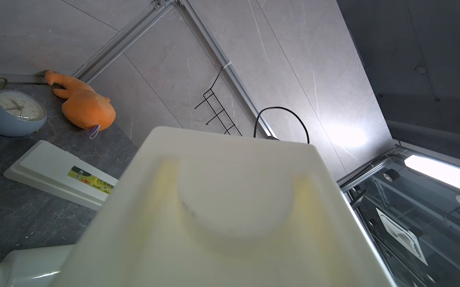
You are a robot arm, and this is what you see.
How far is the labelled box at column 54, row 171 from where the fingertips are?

44.4 cm

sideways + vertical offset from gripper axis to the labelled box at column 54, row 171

37.0 cm to the left / 12.6 cm down

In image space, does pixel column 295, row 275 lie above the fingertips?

no

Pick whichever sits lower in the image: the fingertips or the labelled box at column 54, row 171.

the fingertips

